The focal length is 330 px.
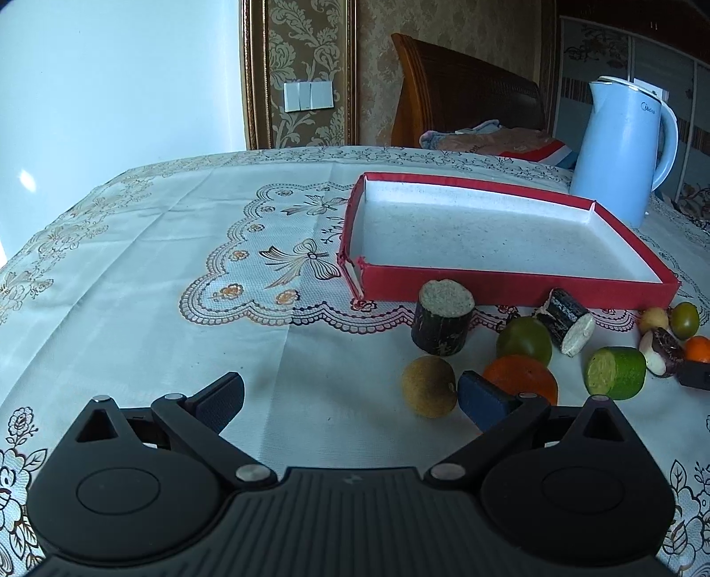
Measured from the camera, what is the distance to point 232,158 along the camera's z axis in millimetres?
578

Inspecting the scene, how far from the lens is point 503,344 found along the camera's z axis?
0.577 ft

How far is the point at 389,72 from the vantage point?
1.08 m

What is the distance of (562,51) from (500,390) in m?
4.06

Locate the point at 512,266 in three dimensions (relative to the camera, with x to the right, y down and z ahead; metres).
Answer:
(0.142, -0.025, 0.270)

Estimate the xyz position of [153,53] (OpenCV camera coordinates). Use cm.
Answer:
(-49.7, -60.7, 55.6)

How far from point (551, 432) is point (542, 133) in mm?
2225

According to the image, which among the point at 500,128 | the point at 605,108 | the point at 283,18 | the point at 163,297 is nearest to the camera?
the point at 163,297

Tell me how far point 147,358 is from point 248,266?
117mm

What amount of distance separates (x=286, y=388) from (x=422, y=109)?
1225mm

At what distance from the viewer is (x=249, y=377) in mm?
177

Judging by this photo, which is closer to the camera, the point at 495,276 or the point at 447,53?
the point at 495,276

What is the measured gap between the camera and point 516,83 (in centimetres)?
167.9

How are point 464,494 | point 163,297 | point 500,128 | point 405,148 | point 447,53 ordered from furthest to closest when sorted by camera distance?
1. point 500,128
2. point 447,53
3. point 405,148
4. point 163,297
5. point 464,494

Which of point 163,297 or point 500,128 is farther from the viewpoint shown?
point 500,128

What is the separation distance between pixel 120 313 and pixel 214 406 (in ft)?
0.57

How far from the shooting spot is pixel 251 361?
0.609ft

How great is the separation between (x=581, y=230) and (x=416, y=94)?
98.3cm

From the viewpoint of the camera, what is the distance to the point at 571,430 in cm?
6.6

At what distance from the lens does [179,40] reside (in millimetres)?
572

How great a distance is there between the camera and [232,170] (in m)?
0.50

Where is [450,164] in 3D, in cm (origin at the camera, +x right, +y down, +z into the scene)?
(17.5, -23.1, 53.7)

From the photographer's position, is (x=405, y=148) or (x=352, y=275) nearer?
(x=352, y=275)
